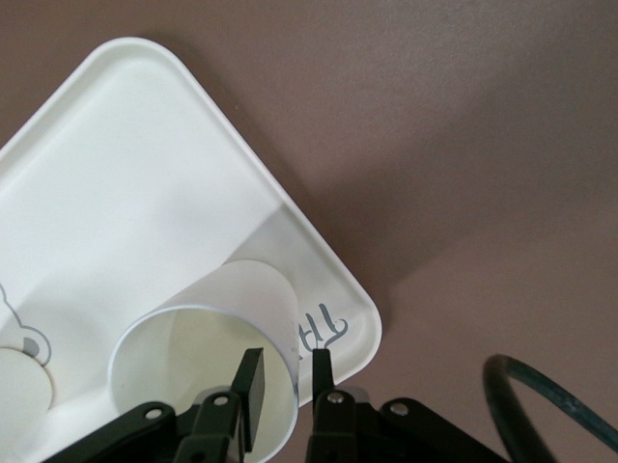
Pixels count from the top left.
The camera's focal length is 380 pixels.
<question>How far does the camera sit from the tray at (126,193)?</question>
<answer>About 211 millimetres.</answer>
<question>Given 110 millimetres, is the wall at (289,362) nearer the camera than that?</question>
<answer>No.</answer>
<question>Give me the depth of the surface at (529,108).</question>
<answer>About 186 millimetres.</answer>
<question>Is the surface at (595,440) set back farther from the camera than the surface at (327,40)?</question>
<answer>Yes.</answer>
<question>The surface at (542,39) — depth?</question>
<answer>About 178 millimetres.</answer>
